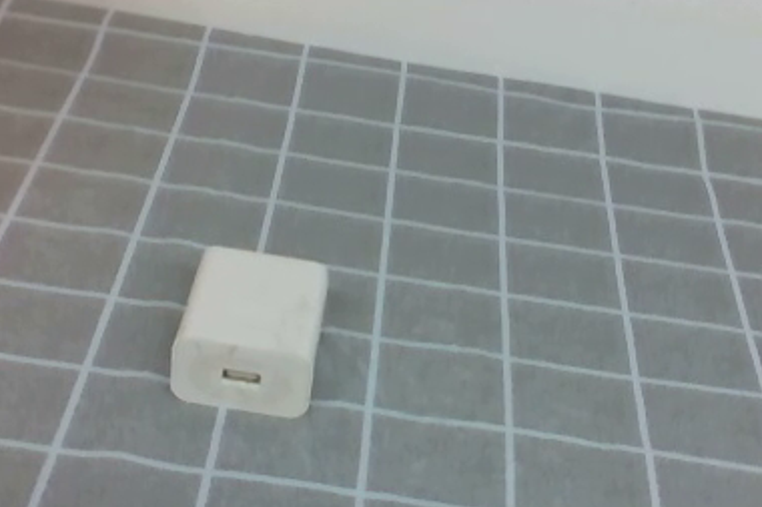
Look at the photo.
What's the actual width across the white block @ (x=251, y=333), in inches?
1.8 in.

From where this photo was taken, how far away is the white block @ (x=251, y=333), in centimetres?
38.9 cm.

